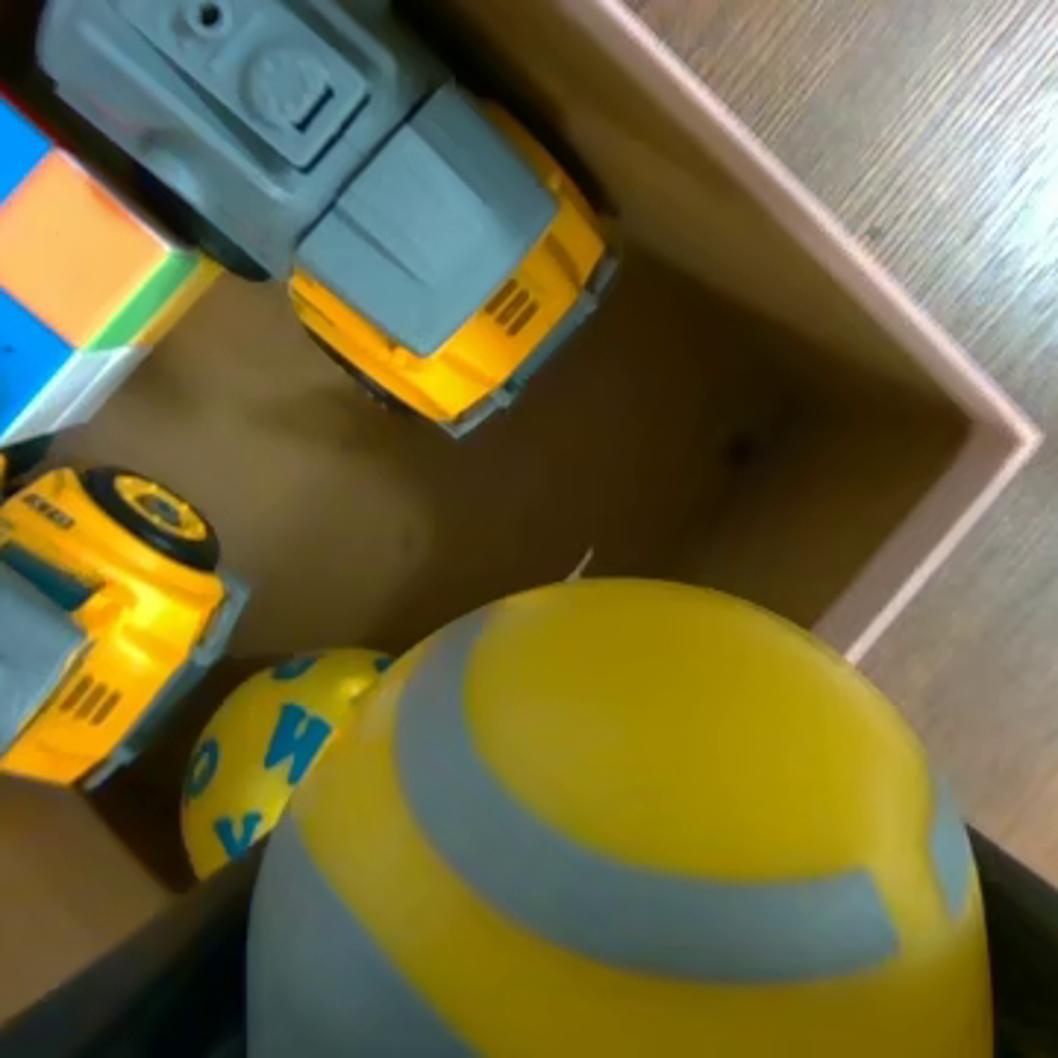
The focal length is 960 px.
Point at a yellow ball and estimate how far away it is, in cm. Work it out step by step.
Position in the image: (286, 709)
Edges: (186, 847), (333, 649)
Apparent span = sqrt((333 - 186)**2 + (847 - 649)**2) = 247 px
Physical span ~ 4.9 cm
Depth = focal length * physical span / apparent span = 960 * 4.9 / 247 = 19.0 cm
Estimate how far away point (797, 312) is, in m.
0.180
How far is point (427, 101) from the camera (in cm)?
15.4
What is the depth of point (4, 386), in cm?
16.9
